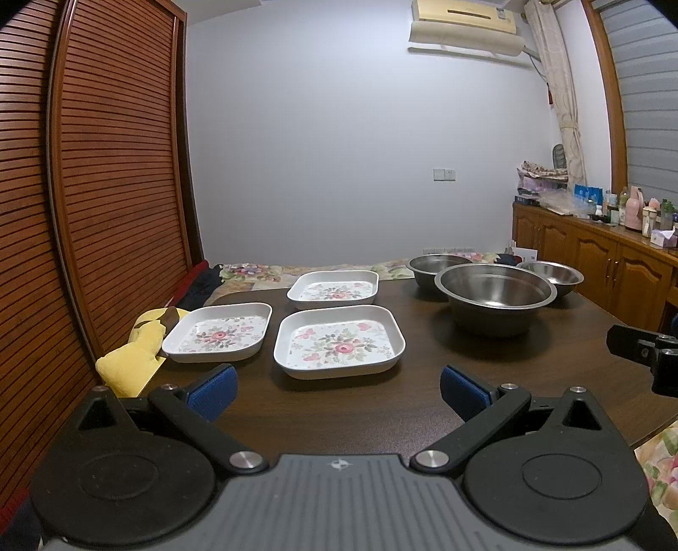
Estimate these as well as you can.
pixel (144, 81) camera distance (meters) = 0.82
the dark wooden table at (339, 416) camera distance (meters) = 0.28
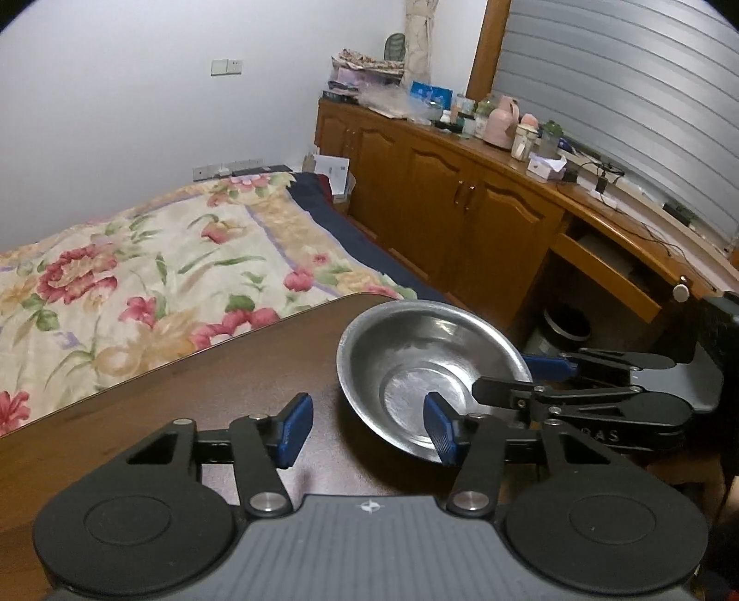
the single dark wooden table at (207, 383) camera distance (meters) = 0.22
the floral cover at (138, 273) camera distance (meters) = 0.68
